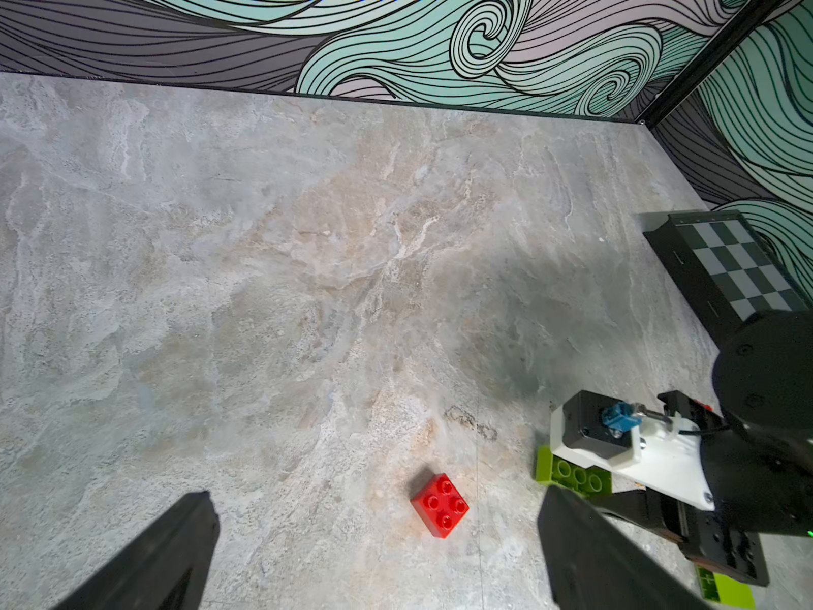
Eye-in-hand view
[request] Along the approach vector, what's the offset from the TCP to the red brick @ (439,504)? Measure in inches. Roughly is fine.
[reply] around 4 inches
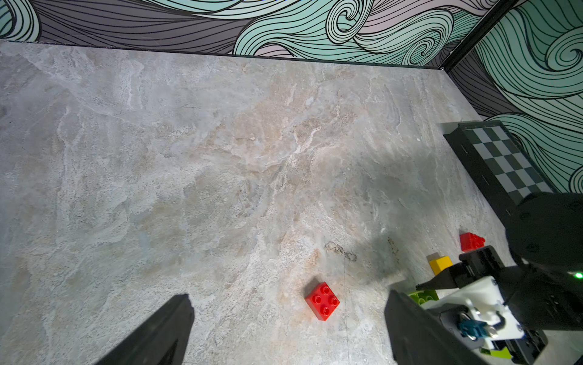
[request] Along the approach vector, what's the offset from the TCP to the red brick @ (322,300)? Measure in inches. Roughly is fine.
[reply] around 5 inches
